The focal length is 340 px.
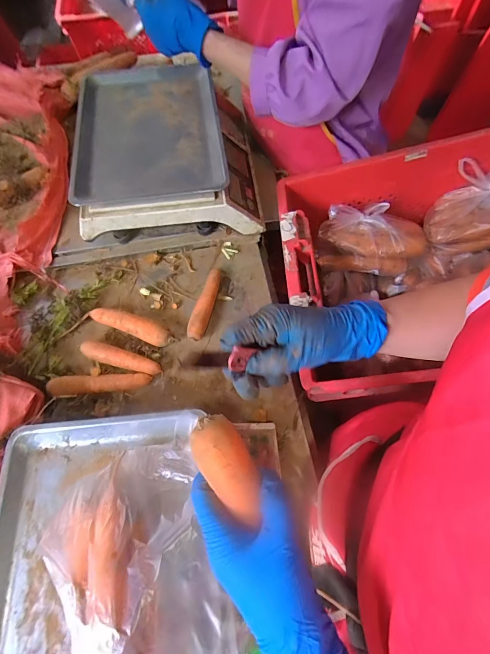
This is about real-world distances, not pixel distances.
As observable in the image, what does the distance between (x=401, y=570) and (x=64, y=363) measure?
20.64 inches

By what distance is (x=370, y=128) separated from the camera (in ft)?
2.118

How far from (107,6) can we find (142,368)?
629 mm

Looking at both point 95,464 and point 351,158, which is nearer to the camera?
point 95,464

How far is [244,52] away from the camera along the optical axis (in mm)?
516

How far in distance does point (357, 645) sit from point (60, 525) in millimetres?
283

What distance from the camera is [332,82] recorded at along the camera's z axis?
1.599ft

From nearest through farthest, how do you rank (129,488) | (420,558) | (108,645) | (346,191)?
(420,558)
(108,645)
(129,488)
(346,191)

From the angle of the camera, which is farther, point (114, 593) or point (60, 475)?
point (60, 475)

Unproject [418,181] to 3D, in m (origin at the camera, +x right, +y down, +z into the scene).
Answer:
(0.347, -0.290, 0.682)

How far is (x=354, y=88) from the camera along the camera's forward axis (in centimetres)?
49.4

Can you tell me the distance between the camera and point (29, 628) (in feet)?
1.141

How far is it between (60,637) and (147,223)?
533mm

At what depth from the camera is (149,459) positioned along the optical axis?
374 mm

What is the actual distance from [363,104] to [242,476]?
0.644 meters

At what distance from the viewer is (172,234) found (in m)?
0.639

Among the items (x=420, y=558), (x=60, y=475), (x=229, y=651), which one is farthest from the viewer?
(x=60, y=475)

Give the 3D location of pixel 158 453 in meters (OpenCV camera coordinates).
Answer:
(-0.095, 0.139, 0.377)

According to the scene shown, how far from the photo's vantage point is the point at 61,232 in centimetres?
64.9

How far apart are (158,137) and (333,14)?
321 mm

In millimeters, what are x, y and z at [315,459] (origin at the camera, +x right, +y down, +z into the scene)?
(111, 210, 539)

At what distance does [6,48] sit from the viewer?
904 mm
